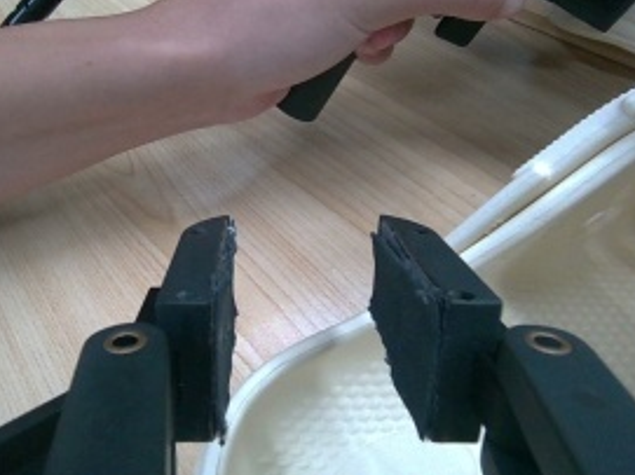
**Figure out whether the point at [221, 244] or the point at [322, 29] is nearer the camera.**
point at [221, 244]

**Where along the depth axis is the point at [399, 270], counting from the camera? Give it in m.**
0.090

**The point at [36, 24] to the point at [343, 90], how far? Give it in m.**
0.153

**Of the point at [26, 265] and the point at [565, 195], which lies nearer to the camera?**
point at [565, 195]

**depth of the point at [343, 90]
Give it in m.**
0.274

